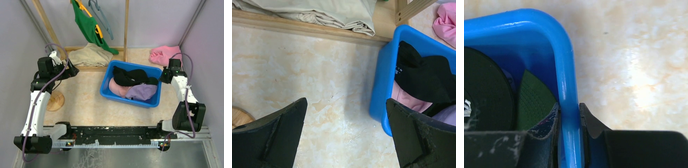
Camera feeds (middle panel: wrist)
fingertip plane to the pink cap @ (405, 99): 19.1 centimetres
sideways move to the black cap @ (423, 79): right by 22.3 centimetres
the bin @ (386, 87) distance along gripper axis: 12.7 centimetres
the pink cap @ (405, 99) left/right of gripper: right
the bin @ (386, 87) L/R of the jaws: right
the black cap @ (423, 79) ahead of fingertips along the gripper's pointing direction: 18.9 centimetres
